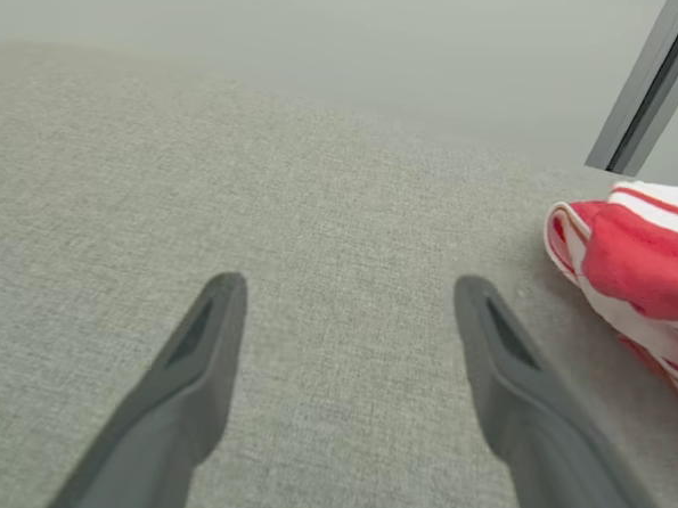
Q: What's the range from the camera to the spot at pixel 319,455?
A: 16.7 centimetres
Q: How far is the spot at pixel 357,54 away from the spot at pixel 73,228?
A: 50.0 centimetres
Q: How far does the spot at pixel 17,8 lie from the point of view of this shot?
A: 70.0 centimetres
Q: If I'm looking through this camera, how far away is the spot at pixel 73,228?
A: 23.3 centimetres
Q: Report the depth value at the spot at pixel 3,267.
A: 20.9 centimetres
